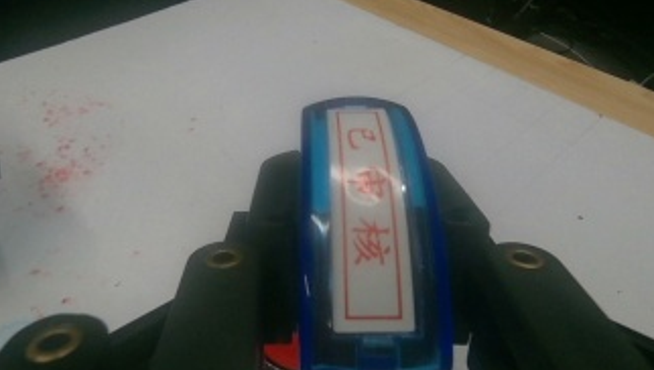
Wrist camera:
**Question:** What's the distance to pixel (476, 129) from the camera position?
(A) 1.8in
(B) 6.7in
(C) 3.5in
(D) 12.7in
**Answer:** (D) 12.7in

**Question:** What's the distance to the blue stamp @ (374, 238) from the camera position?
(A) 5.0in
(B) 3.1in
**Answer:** (B) 3.1in

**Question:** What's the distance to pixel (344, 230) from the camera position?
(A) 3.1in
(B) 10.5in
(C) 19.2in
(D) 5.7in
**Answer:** (A) 3.1in

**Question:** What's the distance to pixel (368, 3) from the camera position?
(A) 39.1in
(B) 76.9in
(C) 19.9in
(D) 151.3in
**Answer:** (C) 19.9in

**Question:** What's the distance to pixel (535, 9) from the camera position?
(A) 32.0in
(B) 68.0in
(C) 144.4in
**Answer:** (B) 68.0in

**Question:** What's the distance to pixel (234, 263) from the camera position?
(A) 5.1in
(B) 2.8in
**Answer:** (B) 2.8in

